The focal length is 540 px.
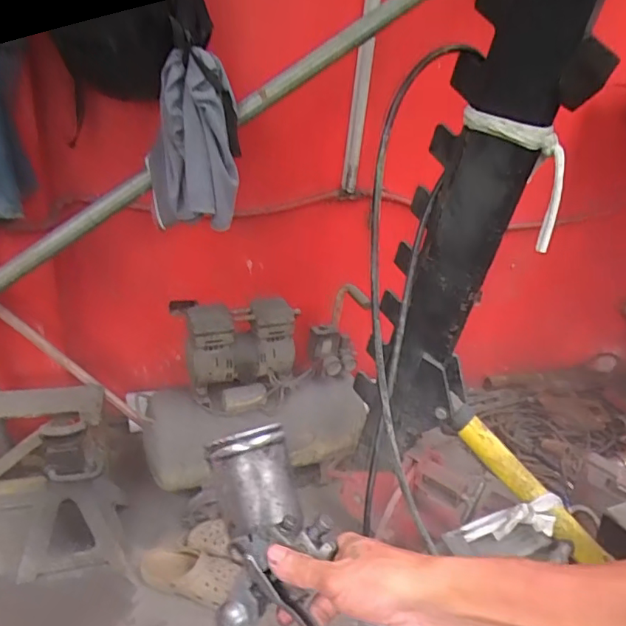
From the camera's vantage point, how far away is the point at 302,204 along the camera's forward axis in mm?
1493

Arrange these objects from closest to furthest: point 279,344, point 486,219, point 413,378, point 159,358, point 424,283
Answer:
point 486,219
point 424,283
point 413,378
point 279,344
point 159,358

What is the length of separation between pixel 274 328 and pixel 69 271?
1.868 ft

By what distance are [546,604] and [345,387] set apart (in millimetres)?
1150

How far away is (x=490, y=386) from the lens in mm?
1991

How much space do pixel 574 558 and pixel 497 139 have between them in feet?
2.657

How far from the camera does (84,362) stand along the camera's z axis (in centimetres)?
156.3

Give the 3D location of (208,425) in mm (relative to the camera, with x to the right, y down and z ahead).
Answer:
(-262, 282, 1352)

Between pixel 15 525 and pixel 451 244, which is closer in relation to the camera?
pixel 451 244

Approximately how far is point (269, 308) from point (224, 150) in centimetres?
40.9

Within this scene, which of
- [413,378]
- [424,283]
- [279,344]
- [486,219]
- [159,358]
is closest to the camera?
[486,219]

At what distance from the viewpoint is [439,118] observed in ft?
3.520

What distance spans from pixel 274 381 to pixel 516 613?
1.082 metres

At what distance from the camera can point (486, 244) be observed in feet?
3.231

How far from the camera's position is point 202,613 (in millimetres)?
1221

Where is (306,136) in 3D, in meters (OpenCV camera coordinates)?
(-0.015, -0.425, 1.303)

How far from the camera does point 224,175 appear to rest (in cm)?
107.6

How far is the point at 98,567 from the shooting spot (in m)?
1.277

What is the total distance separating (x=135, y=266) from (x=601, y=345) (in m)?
1.957

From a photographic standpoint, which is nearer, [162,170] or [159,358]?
[162,170]

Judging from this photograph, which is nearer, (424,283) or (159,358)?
(424,283)

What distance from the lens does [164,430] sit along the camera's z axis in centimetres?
133.7

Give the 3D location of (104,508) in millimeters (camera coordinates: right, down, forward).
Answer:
(-503, 473, 1301)
